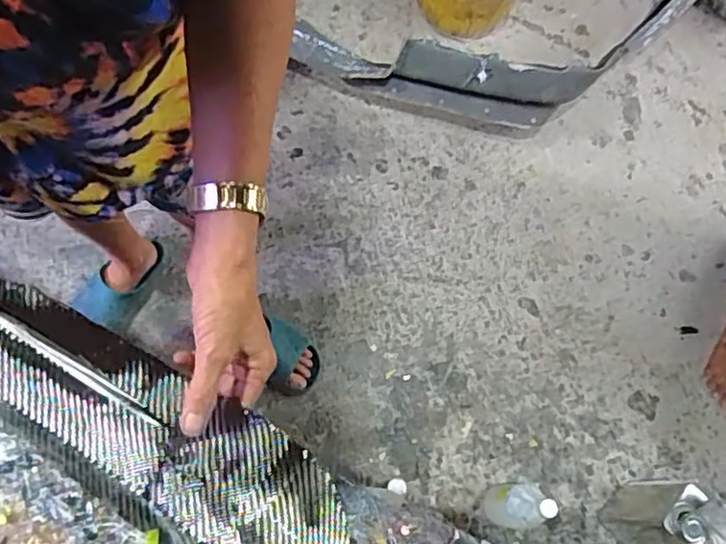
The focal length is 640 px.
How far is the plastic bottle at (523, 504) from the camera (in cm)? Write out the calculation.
Edge pixels: (479, 507), (558, 507)
Physical size ≈ 15.0 cm
Size in the image = 558 - 479 = 79 px
Depth = focal length × physical size / size in the image = 640 × 15.0 / 79 = 121.5 cm
